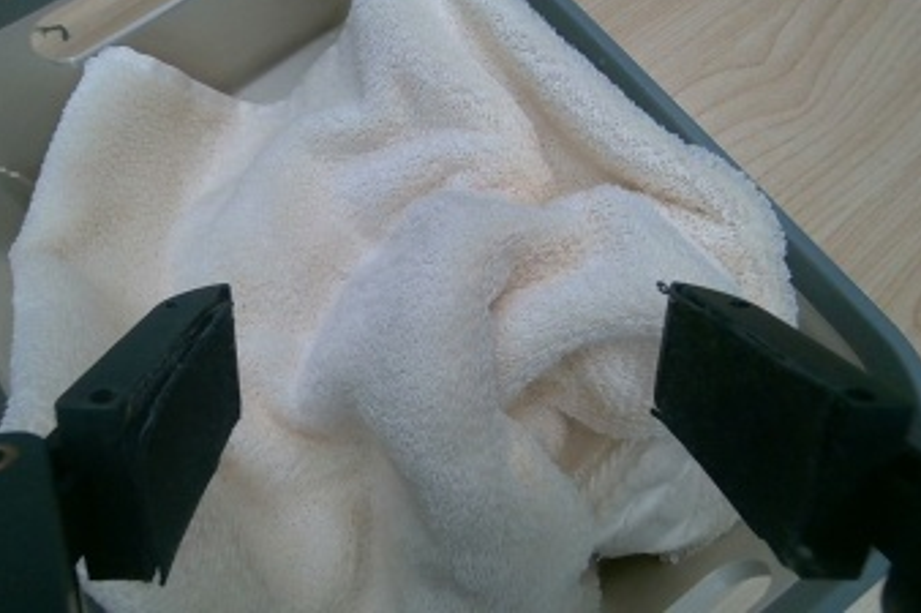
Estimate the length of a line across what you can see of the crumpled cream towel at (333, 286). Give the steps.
Actual size ≈ 21.7 cm
Endpoints: (14, 286), (794, 286)
Size in the image = 794 − 14 = 780 px
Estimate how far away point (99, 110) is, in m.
0.21
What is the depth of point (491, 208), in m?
0.14
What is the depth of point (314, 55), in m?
0.27
